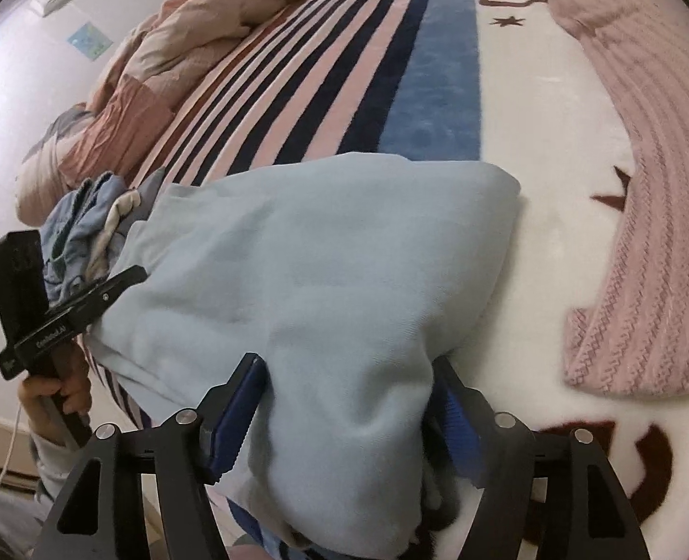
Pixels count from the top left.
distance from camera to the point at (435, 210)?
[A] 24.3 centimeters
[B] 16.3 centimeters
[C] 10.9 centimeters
C

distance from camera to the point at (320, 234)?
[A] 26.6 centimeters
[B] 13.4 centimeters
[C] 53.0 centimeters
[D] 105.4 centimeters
B

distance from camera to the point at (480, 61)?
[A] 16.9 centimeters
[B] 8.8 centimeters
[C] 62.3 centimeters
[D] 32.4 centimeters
A

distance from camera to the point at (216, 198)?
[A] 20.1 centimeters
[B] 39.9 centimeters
A

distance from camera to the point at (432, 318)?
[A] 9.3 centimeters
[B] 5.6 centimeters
A

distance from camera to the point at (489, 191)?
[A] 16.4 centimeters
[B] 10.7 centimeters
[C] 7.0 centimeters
B

